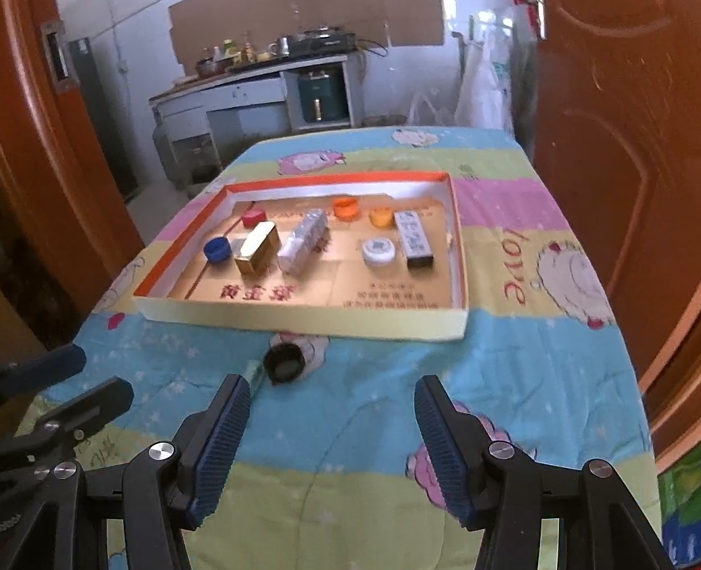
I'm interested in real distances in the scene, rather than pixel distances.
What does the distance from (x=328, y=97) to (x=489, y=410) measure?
1.819 m

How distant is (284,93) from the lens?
158.8cm

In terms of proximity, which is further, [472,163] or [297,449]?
[472,163]

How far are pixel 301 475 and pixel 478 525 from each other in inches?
5.93

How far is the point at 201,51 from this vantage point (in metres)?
1.859

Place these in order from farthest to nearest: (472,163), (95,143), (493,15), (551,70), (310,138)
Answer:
(493,15) > (551,70) > (310,138) > (472,163) > (95,143)

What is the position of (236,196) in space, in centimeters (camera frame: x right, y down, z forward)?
(-15.8, -12.3, 45.9)

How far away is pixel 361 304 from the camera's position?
288mm

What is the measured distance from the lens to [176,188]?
2351 mm

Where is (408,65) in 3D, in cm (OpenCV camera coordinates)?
(35.6, -130.7, 177.5)

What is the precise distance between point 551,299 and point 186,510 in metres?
0.297

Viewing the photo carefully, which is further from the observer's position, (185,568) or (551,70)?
(551,70)

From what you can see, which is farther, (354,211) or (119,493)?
(354,211)

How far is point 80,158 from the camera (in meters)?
0.304

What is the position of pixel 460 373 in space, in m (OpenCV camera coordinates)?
(0.075, 0.060, 0.226)

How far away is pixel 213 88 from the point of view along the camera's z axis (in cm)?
157.6

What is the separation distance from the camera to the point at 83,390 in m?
0.244

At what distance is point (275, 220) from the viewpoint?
41.3 centimetres

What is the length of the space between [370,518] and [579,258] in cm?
30.4

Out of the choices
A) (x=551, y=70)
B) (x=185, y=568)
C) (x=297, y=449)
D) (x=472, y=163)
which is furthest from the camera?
(x=551, y=70)

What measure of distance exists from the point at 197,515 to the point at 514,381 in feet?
0.700

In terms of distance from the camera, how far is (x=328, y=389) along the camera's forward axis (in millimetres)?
233

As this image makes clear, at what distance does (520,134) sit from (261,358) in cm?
164.4
